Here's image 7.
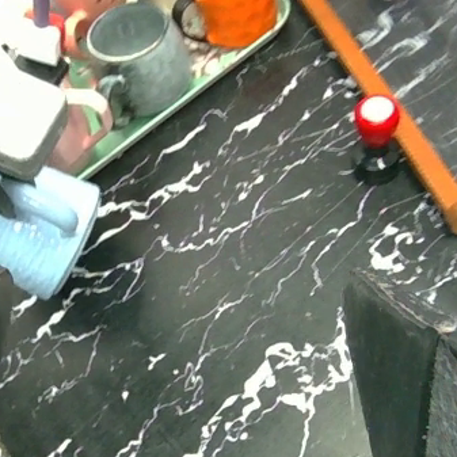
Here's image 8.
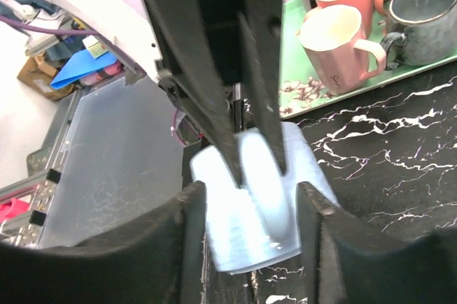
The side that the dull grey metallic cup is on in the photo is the right.
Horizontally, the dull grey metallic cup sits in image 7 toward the left.
